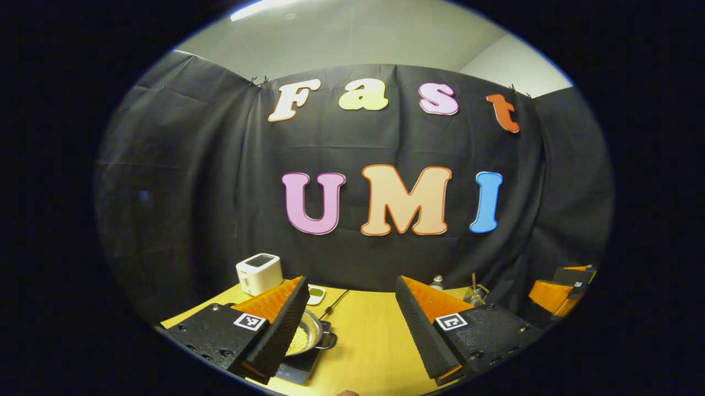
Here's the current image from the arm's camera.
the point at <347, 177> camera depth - 69.5 centimeters
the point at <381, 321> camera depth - 47.8 centimeters
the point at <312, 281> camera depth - 75.6 centimeters
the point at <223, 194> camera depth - 74.7 centimeters
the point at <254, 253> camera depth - 81.0 centimeters
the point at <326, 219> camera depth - 72.6 centimeters
